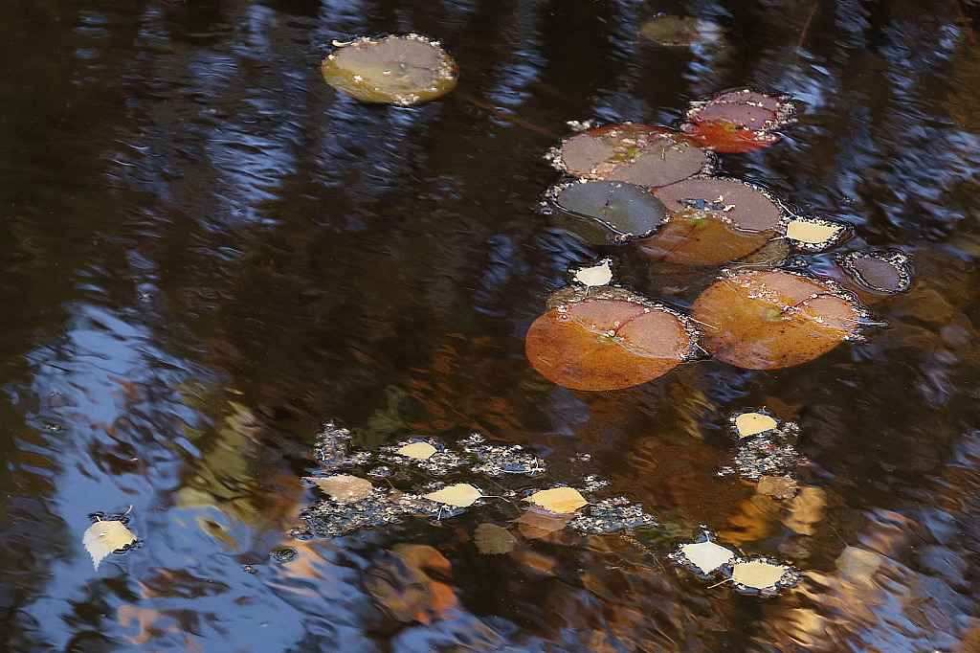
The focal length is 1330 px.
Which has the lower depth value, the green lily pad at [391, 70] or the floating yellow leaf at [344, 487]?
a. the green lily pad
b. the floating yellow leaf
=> b. the floating yellow leaf
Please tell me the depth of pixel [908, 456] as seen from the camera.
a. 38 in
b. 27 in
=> a. 38 in
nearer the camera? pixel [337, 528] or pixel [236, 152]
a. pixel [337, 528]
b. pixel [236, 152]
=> a. pixel [337, 528]
